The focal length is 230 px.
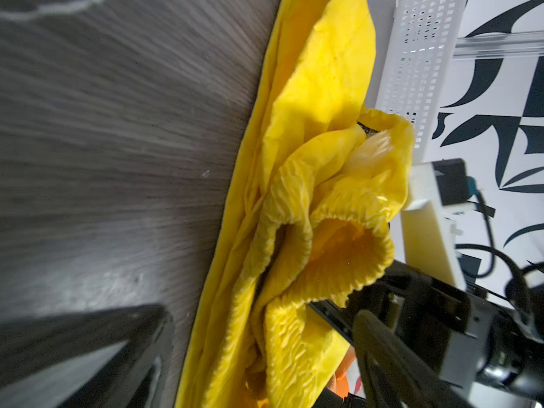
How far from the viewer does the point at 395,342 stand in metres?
0.08

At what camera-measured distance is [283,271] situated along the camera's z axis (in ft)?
0.35

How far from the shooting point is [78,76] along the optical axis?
5.2 cm

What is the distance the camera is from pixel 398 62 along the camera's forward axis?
444 millimetres

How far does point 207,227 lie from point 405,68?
0.50m

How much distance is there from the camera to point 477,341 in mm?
133

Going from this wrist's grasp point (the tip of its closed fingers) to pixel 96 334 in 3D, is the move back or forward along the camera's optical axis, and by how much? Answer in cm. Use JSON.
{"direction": "back", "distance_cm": 2.5}

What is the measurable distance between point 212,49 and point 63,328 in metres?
0.10

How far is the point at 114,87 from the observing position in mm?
59

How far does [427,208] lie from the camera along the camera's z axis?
6.51 inches

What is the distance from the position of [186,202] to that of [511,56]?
82.9 centimetres

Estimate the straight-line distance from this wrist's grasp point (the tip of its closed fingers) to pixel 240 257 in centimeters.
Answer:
3.0

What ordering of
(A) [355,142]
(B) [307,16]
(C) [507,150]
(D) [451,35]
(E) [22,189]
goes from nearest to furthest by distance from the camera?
(E) [22,189] → (B) [307,16] → (A) [355,142] → (D) [451,35] → (C) [507,150]

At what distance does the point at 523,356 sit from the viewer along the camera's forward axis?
0.521ft

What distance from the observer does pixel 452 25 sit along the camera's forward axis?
0.40 m

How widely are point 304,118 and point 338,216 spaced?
2.02 inches

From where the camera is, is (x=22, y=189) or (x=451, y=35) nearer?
(x=22, y=189)

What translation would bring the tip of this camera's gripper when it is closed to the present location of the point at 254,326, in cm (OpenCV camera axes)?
(-0.3, 1.0, 2.2)

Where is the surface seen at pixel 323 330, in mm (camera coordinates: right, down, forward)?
(32, 74, 148)

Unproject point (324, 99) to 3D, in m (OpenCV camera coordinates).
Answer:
(0.028, -0.053, 0.125)

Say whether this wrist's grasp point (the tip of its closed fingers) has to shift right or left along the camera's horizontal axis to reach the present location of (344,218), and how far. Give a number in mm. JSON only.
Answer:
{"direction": "right", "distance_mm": 37}

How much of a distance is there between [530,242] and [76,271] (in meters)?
0.83

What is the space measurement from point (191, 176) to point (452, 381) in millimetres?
167

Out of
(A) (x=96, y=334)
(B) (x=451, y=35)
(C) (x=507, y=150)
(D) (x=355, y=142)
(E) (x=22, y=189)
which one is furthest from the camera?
(C) (x=507, y=150)

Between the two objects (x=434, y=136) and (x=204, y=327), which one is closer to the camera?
(x=204, y=327)

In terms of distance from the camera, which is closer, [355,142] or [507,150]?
[355,142]

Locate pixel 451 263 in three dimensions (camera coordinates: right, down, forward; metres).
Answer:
(0.113, 0.035, 0.152)
